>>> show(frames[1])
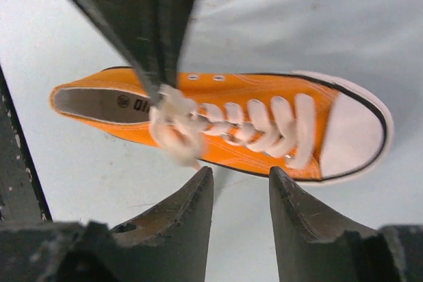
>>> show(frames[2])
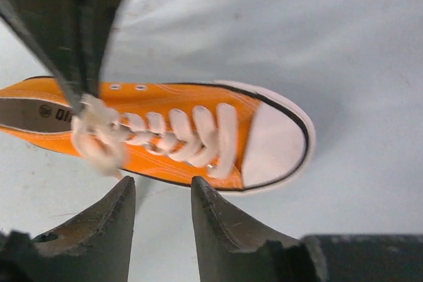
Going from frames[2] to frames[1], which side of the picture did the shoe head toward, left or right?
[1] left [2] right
[2] right
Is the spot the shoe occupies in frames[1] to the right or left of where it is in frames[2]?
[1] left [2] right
[2] right
